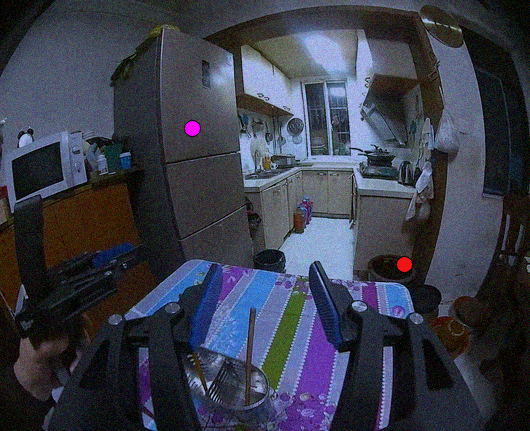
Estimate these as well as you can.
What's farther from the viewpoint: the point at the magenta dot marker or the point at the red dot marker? point at the red dot marker
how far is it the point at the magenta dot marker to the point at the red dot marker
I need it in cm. 165.1
